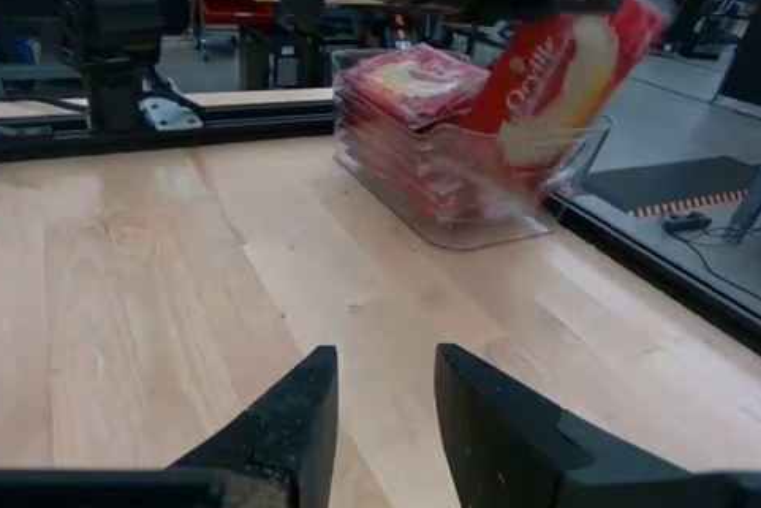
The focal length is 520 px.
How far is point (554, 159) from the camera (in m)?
0.410
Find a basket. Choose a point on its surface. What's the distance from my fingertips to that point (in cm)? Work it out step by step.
Where the fingertips would meet: at (386, 364), depth: about 10.9 cm
Basket: at (464, 195), depth: about 42.0 cm
Ahead = object depth - fingertip depth = 42.0 - 10.9 = 31.1 cm
Right of the fingertips: about 9.4 cm
Down from the fingertips: about -8.5 cm
Straight-line distance = sqrt(ahead^2 + right^2 + down^2) = sqrt(31.1^2 + 9.4^2 + (-8.5)^2) = 33.6 cm
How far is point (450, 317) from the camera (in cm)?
35.9
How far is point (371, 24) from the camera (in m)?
3.092
